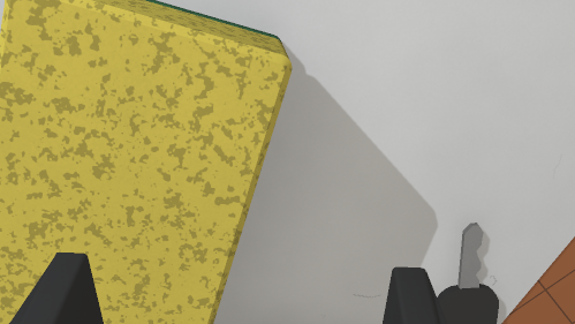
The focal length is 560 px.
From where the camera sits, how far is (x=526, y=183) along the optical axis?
20.1 cm

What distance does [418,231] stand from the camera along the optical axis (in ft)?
0.669

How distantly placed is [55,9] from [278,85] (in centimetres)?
5.6

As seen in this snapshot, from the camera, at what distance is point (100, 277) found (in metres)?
0.159

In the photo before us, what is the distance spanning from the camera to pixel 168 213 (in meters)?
0.153

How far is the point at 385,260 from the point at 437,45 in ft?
0.258

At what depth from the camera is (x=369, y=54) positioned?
0.179m

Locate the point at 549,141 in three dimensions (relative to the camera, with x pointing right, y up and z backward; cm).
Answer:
(9.0, 0.7, -19.5)

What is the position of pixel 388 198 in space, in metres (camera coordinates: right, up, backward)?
(0.035, -0.013, -0.198)

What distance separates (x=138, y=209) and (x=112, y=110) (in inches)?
1.11

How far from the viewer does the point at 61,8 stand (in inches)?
5.18

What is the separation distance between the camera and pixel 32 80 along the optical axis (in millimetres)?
137

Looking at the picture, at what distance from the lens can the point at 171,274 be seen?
16.0 centimetres
